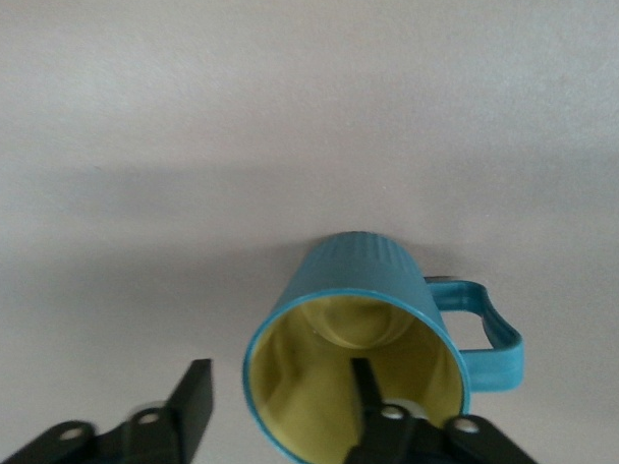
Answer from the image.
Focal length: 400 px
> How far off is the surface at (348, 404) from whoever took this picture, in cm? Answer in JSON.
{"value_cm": 18.5}
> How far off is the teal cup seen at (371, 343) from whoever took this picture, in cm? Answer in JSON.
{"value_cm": 22.2}
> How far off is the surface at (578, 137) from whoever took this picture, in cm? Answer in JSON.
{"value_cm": 19.5}
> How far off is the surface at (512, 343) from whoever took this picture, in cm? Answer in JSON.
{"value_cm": 16.7}
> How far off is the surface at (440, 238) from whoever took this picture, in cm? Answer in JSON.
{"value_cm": 21.8}
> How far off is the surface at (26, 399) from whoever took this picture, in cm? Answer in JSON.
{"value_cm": 30.0}
